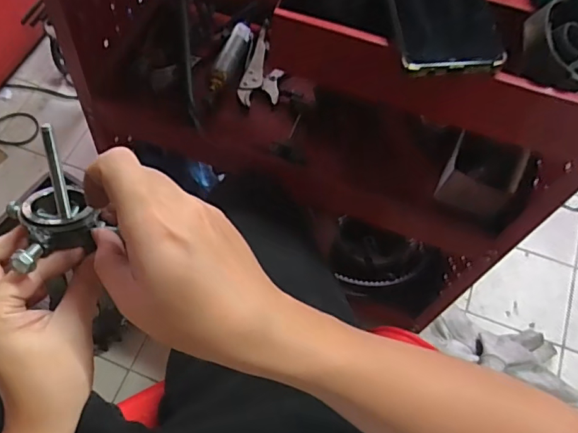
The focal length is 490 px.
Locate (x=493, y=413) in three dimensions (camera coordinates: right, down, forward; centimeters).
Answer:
(12.0, 12.1, 30.4)

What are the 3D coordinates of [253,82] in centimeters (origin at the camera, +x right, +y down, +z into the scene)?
(-6.7, -21.4, 83.3)

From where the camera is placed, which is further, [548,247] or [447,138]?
[548,247]

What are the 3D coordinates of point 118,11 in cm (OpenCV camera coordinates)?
(-27.5, -32.0, 78.2)

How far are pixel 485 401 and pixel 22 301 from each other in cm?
28.4

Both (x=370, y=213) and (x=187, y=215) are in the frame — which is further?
(x=370, y=213)

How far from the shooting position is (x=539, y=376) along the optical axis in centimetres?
98.3

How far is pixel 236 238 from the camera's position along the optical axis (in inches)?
10.63

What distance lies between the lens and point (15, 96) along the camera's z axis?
120.3 centimetres

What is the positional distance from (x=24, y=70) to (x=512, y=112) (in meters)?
1.219

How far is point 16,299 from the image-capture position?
0.826ft

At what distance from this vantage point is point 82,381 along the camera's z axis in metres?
0.259

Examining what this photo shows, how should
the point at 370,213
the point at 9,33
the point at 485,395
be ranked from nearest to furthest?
the point at 485,395 < the point at 370,213 < the point at 9,33

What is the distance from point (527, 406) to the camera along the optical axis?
0.317 m

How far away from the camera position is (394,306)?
38.85 inches

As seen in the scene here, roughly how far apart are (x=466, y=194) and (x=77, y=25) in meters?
0.578

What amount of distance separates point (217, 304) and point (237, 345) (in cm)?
2.4

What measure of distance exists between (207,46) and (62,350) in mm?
706

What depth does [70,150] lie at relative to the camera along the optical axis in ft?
3.847

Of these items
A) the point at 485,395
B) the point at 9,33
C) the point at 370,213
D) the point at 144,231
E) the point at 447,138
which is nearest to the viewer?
the point at 144,231

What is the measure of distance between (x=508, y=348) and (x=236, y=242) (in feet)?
2.951

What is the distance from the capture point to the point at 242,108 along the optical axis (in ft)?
2.688

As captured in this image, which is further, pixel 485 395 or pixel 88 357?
pixel 485 395
